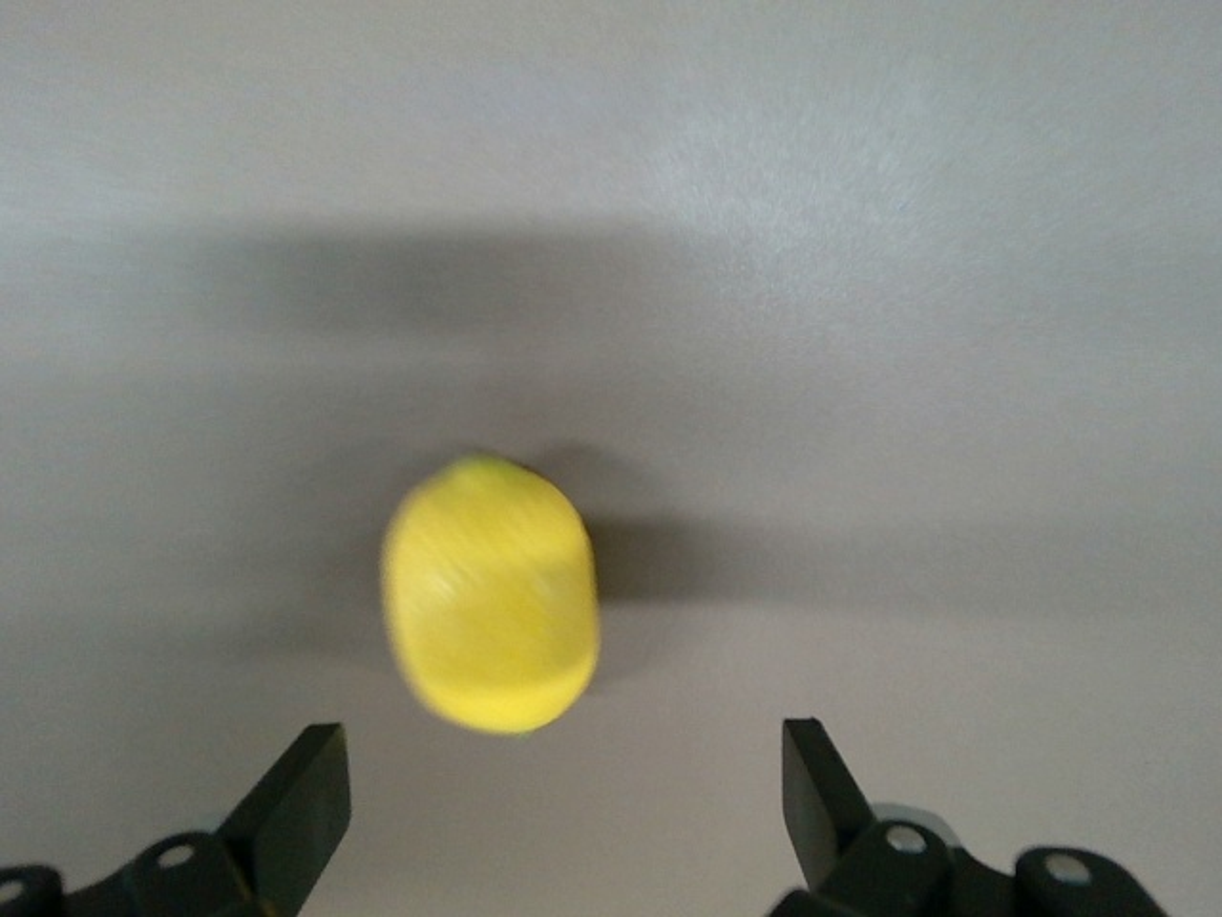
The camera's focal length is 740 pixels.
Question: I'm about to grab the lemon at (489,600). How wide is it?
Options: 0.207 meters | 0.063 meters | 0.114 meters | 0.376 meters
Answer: 0.063 meters

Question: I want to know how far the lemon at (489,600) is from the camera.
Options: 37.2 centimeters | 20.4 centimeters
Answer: 20.4 centimeters

